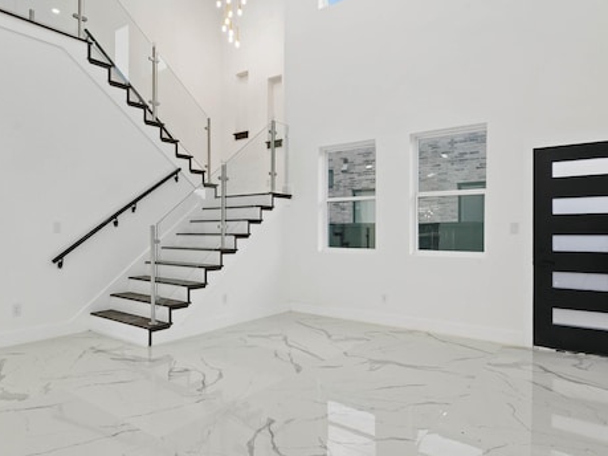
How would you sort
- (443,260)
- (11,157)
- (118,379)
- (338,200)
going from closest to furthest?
1. (118,379)
2. (11,157)
3. (443,260)
4. (338,200)

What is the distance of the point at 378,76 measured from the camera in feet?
20.5

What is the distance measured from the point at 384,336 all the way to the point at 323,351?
1036 millimetres

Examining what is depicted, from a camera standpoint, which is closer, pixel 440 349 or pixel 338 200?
pixel 440 349

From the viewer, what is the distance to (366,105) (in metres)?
6.35

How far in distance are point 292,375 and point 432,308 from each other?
98.0 inches

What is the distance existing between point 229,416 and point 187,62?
8.11 m

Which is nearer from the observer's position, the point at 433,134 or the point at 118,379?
the point at 118,379

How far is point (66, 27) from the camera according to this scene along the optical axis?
539cm

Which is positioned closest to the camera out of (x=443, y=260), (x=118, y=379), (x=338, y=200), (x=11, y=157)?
(x=118, y=379)

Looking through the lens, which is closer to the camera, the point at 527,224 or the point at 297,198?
the point at 527,224

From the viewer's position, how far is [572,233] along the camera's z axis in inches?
193

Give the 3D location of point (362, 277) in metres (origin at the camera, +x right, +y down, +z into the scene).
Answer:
(0.81, 0.70, 6.33)

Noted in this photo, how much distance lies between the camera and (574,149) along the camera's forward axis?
4.88 metres

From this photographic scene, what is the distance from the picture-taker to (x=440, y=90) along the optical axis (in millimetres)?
5718

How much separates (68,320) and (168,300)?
1235 millimetres

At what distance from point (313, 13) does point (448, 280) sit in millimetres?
4431

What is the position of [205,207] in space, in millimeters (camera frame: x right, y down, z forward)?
(-1463, -303, 6580)

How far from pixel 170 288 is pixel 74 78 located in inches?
112

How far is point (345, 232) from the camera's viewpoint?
6705 mm

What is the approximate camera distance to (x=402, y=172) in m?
6.00

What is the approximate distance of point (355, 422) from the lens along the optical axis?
2.99 m

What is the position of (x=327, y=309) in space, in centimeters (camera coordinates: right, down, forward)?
(35, 121, 663)
